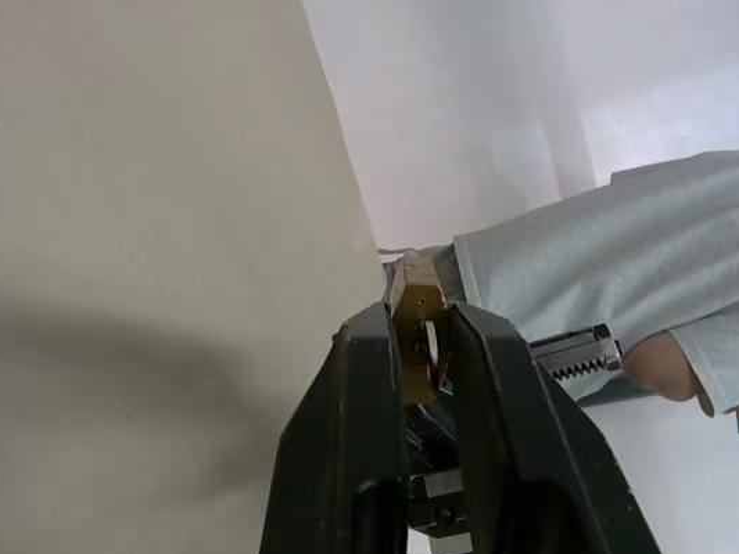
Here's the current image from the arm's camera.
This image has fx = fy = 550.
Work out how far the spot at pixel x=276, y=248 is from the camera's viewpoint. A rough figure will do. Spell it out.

Thirty-eight centimetres

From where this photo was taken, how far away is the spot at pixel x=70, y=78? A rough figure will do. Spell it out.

Twenty-two centimetres

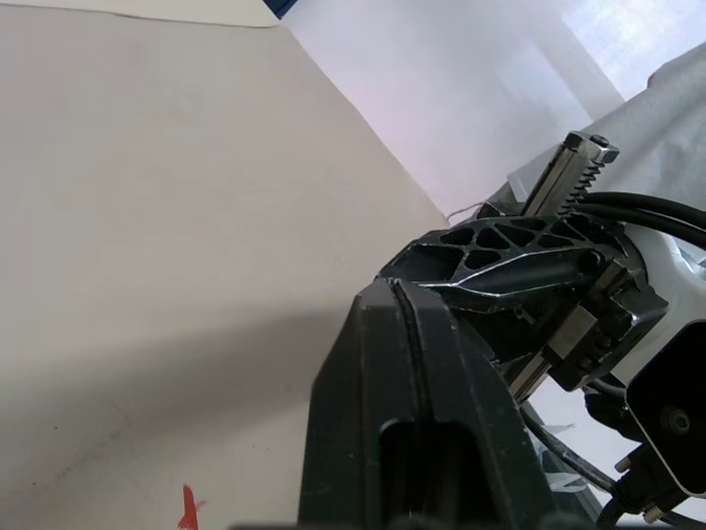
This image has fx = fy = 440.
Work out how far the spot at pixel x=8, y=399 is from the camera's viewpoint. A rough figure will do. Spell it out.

Fifteen centimetres

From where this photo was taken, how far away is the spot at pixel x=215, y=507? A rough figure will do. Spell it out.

Seventeen centimetres

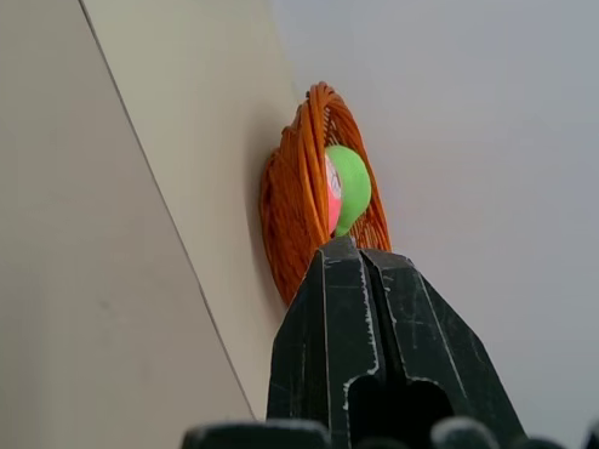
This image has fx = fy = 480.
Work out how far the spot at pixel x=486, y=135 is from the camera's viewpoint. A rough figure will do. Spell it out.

Sixty-five centimetres

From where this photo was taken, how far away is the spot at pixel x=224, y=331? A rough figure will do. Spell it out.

Thirty-two centimetres

